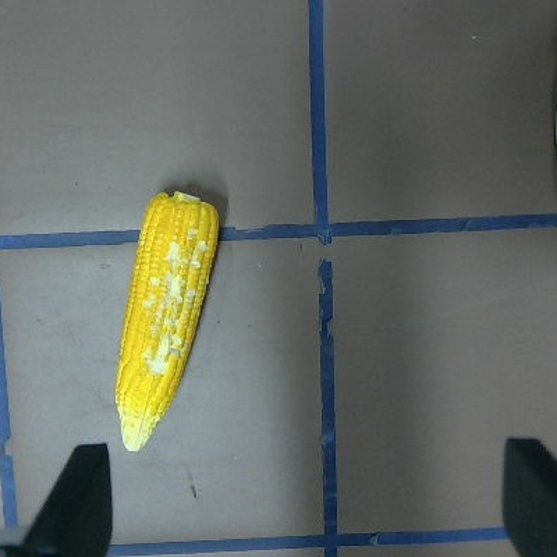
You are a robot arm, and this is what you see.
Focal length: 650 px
How far off is the corn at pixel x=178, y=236 from the hand's fingertips (centimeters)? No need to be exact. -> 27
